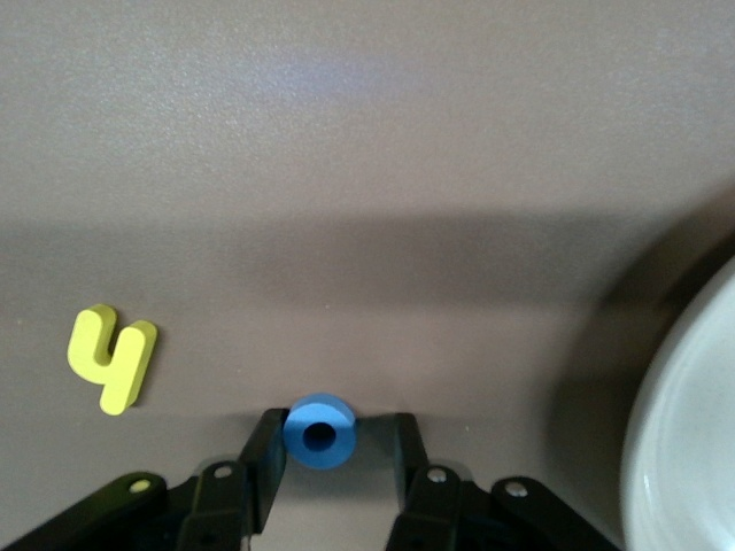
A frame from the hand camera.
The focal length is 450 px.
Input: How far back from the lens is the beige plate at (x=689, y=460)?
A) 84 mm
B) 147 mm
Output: B
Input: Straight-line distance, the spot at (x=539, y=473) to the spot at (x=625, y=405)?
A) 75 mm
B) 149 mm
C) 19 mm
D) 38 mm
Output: D
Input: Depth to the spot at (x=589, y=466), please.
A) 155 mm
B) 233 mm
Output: A
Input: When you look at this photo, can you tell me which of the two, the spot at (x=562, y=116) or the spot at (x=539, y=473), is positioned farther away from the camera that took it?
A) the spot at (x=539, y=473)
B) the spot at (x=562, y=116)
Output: A
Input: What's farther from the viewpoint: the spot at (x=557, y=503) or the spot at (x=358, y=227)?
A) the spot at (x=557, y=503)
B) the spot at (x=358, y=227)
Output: B
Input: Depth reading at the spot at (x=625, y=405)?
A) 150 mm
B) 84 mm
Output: A
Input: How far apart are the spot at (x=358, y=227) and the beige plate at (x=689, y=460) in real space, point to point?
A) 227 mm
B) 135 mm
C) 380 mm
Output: B
